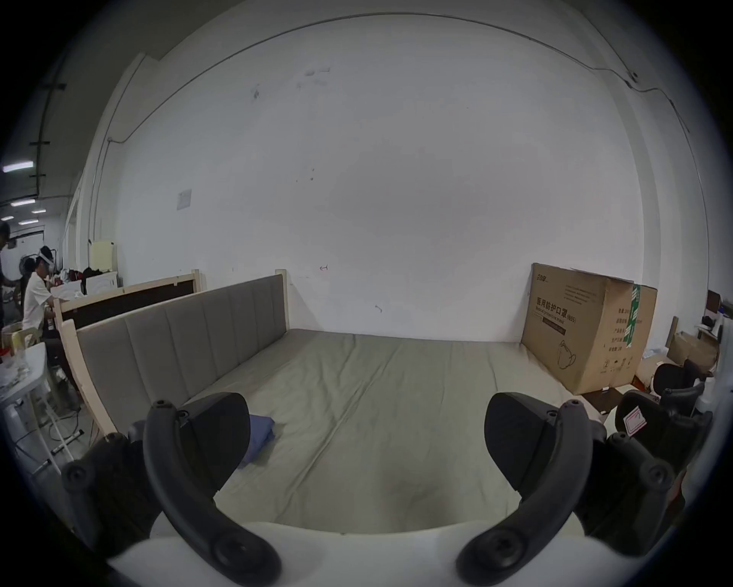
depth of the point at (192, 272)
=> That's 1.39 metres.
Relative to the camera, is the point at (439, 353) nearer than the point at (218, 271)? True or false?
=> true
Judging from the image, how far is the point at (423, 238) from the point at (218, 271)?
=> The distance is about 1.47 metres.
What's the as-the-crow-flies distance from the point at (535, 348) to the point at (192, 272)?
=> About 2.45 metres, straight-line.
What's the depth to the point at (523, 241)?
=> Around 1.03 metres.
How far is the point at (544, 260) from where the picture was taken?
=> The point at (544, 260) sits about 1.02 metres away.
